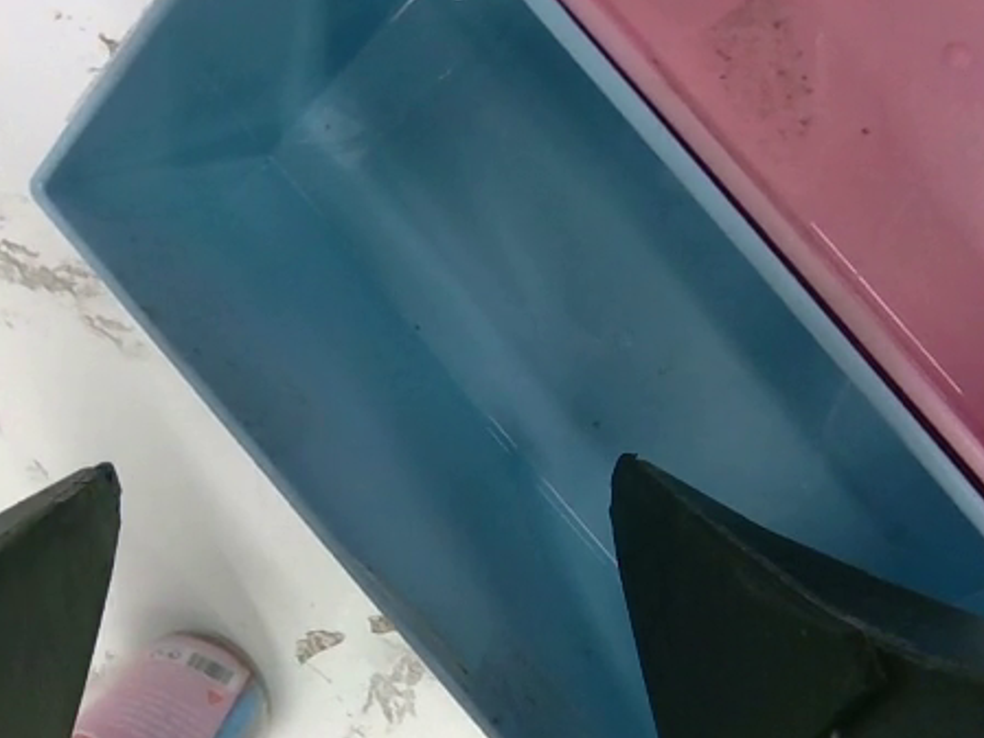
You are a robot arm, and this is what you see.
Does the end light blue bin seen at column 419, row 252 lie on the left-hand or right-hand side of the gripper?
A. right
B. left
A
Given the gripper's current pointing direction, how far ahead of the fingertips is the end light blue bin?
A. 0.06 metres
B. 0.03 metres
A
